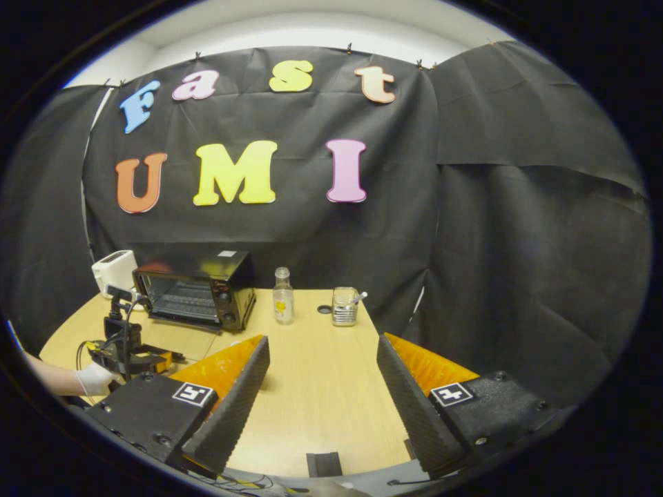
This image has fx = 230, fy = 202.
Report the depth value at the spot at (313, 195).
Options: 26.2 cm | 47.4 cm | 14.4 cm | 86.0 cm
86.0 cm
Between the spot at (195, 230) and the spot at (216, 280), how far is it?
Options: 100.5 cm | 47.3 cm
47.3 cm
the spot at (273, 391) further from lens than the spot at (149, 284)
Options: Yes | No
No
